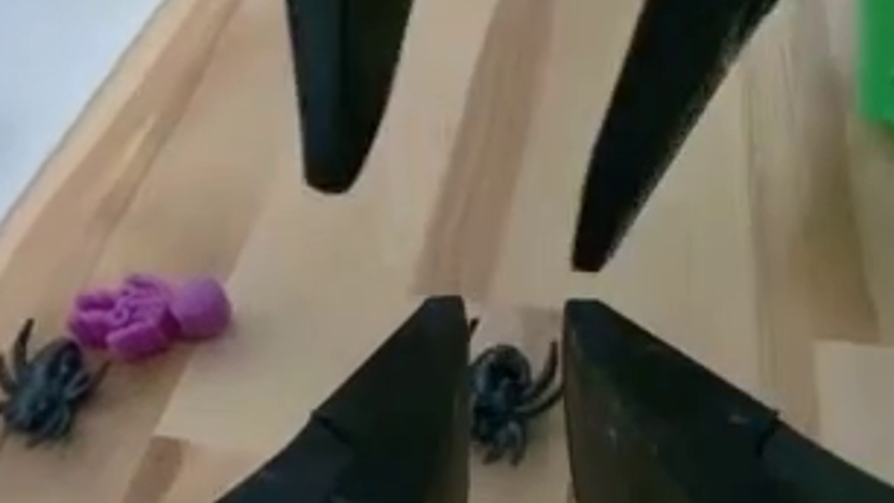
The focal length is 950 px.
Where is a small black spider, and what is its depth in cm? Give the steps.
Pixel: (512, 396)
Edge pixels: (515, 349), (515, 463)
Size in pixels = 463 − 349 = 114 px
True size ≈ 2.3 cm
Depth = focal length × true size / size in pixels = 950 × 2.3 / 114 = 19.2 cm
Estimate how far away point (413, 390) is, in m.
0.080
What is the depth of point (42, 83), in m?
0.254
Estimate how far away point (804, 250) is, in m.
0.213
